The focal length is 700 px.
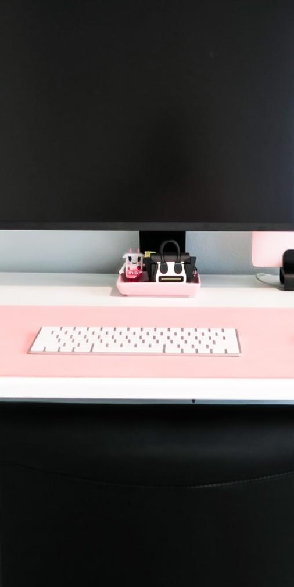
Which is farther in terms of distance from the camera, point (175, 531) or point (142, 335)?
point (142, 335)

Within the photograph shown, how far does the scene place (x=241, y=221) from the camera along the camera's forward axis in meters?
1.31

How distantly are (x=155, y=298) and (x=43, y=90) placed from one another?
1.44 ft

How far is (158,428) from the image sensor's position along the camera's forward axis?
0.68 m

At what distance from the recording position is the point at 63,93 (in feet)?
4.19

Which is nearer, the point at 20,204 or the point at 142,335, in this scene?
the point at 142,335

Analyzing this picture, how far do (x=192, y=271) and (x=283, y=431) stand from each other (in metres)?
0.68

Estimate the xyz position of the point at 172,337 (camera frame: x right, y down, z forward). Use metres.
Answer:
(0.04, 0.07, 1.04)

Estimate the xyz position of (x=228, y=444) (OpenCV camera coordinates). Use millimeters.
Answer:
(79, 146, 681)

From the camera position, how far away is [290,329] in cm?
111

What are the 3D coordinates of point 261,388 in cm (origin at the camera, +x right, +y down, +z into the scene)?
(15, 12, 90)

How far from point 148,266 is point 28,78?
42 centimetres

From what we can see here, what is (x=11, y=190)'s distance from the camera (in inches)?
51.5

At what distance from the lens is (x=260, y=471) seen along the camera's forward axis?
69cm

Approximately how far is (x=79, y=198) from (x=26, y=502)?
2.29ft

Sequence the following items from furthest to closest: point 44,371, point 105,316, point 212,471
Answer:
point 105,316, point 44,371, point 212,471

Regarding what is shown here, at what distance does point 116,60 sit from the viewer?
1.26 meters

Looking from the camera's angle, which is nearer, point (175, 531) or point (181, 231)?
point (175, 531)

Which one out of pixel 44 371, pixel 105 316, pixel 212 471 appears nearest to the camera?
pixel 212 471

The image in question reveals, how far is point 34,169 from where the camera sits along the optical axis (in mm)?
1299

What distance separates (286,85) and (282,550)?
2.79 feet

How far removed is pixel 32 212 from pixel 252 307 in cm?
45

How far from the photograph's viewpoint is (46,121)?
4.22ft
